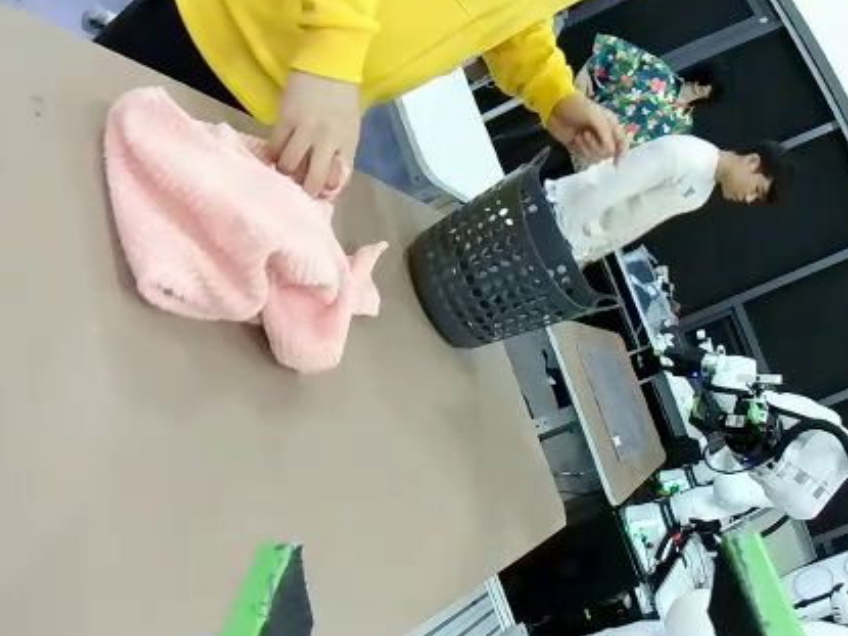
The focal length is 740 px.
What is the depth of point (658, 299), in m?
4.480
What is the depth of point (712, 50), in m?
4.981
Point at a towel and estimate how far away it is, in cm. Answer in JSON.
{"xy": [223, 240], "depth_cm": 57.9}
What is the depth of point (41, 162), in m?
0.465
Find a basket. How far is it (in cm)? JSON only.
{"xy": [497, 275], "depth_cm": 100.1}
